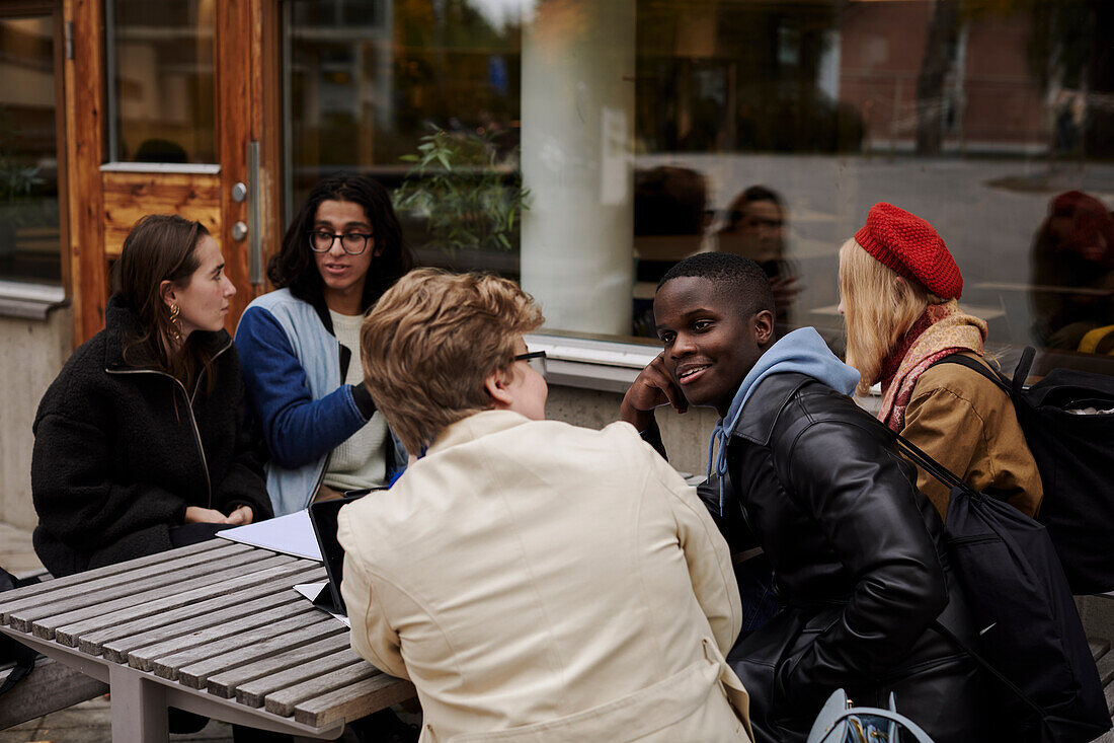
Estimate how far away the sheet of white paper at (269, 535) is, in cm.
276.6
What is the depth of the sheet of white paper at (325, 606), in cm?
231.8
